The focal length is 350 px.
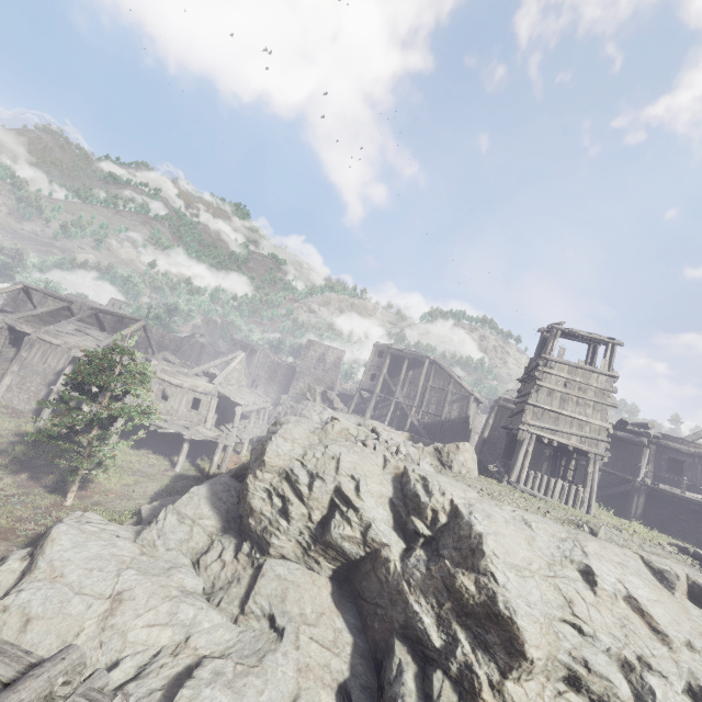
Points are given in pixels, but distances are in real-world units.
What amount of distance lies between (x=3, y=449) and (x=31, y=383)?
335 inches

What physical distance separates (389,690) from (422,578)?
235 cm

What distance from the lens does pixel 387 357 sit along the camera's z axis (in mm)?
39812

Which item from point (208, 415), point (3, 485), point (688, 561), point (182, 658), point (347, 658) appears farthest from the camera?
point (208, 415)

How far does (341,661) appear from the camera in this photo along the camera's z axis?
29.7 feet

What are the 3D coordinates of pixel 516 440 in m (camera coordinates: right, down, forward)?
(9.41, 5.10, 20.02)

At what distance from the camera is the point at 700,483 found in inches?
764

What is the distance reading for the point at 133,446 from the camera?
24594mm

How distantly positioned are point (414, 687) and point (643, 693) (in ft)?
16.2

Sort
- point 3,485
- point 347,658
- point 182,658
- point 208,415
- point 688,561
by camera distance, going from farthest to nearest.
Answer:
point 208,415 > point 3,485 > point 688,561 > point 347,658 > point 182,658

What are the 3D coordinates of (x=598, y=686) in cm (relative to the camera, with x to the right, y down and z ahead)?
(533, 722, 756)

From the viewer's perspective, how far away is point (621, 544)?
40.2 ft

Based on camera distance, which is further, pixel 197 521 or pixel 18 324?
pixel 18 324

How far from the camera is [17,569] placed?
10102 millimetres

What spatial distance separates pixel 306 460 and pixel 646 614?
10.1m

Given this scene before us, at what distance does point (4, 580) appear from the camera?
977cm

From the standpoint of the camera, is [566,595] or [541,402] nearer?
[566,595]

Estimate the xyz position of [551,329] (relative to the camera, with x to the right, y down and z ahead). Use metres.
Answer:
(10.75, -1.15, 18.84)

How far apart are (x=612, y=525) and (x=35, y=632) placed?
1994 cm

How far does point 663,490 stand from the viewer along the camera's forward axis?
18.5m

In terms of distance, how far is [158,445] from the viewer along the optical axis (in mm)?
25297

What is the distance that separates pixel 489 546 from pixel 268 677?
604 cm

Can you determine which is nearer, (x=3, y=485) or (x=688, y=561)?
(x=688, y=561)
